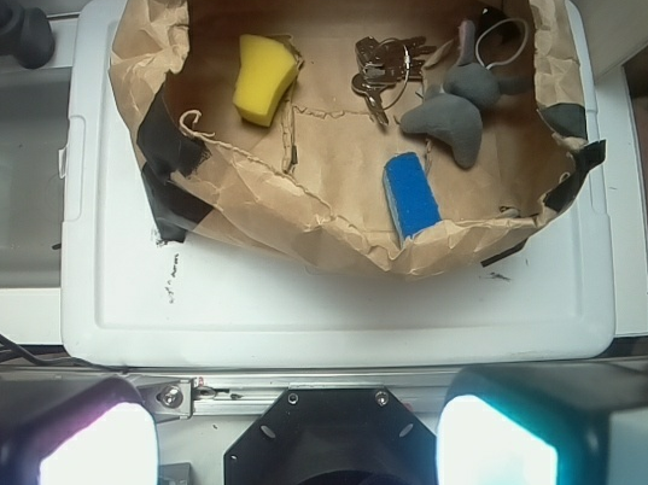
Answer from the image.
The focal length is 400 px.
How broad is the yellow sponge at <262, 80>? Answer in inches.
To fit around the yellow sponge at <262, 80>, the fingers should spread 1.6in.
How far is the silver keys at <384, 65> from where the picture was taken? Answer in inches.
The silver keys at <384, 65> sits 11.8in from the camera.
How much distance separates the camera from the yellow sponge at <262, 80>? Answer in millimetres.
The yellow sponge at <262, 80> lies at roughly 269mm from the camera.
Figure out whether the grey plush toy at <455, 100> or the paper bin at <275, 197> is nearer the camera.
Out of the paper bin at <275, 197> and the grey plush toy at <455, 100>, closest to the camera is the paper bin.
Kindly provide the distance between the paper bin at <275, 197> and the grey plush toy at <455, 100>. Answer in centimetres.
The grey plush toy at <455, 100> lies at a distance from the paper bin at <275, 197> of about 17.4cm.
